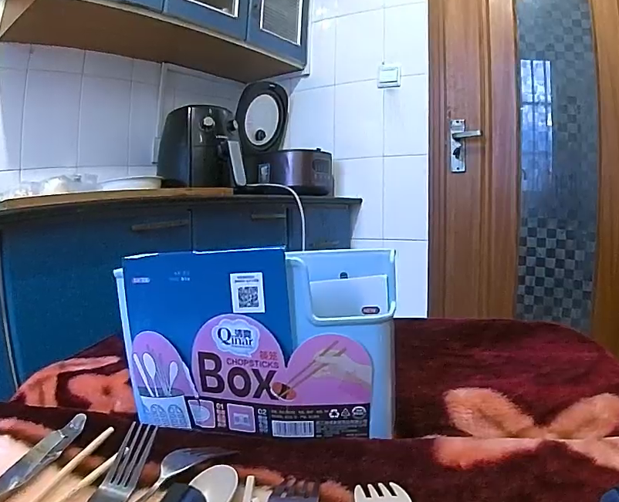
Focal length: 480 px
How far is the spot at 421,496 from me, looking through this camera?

About 20.1 cm.

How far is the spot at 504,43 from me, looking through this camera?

About 138.1 cm.

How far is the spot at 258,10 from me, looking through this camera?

About 151.1 cm.

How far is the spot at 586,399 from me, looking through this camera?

About 29.9 cm.

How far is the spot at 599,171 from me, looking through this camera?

About 125.9 cm.

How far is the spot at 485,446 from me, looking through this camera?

About 23.9 cm.

